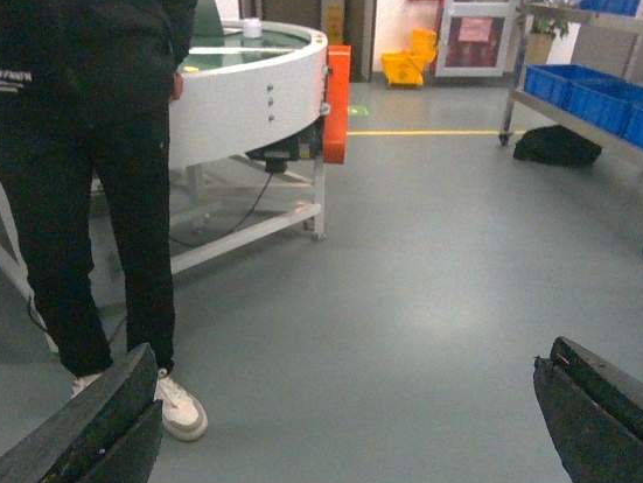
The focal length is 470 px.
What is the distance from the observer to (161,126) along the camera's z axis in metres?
1.047

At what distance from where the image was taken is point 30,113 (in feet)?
2.914

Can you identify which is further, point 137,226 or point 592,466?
point 137,226

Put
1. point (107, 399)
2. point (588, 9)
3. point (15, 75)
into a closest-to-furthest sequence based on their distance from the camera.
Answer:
point (107, 399) → point (15, 75) → point (588, 9)

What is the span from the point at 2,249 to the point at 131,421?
196.9 centimetres

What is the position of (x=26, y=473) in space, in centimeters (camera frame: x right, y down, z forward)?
(-4.1, 3.2, 6.4)

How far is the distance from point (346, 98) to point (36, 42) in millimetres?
1122

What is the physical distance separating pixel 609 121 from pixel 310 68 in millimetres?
1640

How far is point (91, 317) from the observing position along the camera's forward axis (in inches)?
46.32

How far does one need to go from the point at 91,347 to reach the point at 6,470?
1302 millimetres

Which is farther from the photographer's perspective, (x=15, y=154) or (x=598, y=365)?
(x=15, y=154)

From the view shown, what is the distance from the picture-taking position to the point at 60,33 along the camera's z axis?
0.840m

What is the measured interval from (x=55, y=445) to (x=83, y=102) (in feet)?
3.221

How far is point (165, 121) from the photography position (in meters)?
1.057

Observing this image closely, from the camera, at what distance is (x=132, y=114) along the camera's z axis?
0.967 m

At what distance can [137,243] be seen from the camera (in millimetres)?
1127

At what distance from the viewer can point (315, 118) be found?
167.7cm

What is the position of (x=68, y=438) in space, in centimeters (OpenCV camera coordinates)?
(-3.8, 3.0, 7.0)

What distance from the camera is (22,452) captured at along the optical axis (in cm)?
6.8

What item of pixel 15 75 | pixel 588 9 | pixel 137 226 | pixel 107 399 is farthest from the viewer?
pixel 588 9

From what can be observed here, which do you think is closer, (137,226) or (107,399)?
(107,399)

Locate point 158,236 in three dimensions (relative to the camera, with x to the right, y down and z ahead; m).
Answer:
(-0.398, -0.012, 1.146)

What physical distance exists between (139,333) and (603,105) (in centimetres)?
237.3
